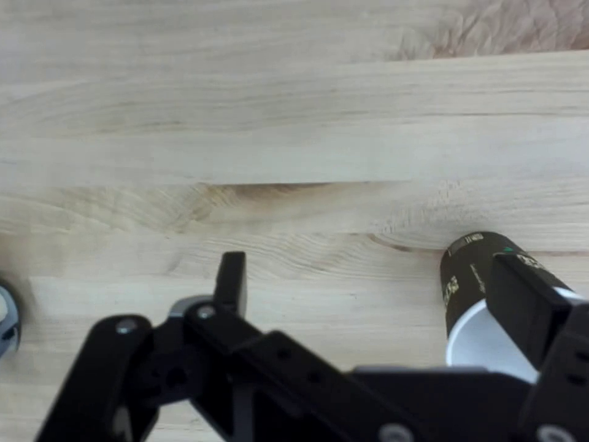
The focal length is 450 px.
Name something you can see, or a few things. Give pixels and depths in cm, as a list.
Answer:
- cup [466,275]: 27.4 cm

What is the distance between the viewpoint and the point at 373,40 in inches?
11.98

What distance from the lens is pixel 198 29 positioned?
31.5cm

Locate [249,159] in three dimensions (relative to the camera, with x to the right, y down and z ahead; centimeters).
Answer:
(-3.5, -4.7, 34.5)

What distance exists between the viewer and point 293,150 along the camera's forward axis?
0.339 metres

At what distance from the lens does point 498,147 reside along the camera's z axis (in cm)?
32.0

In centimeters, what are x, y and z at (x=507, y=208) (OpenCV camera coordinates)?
(15.6, -0.9, 33.5)

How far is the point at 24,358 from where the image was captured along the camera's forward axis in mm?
449

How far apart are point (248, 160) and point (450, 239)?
0.548ft

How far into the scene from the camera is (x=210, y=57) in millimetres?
321

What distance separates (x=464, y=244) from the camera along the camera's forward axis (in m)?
0.330

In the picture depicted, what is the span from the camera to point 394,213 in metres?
0.347

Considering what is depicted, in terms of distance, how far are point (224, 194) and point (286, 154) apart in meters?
0.060

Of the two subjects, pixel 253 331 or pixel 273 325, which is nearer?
pixel 253 331

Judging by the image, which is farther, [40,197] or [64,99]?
[40,197]

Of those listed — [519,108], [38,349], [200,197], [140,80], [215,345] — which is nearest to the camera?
[215,345]

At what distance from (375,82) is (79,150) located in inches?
9.34

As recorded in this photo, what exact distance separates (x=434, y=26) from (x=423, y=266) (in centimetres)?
17.5
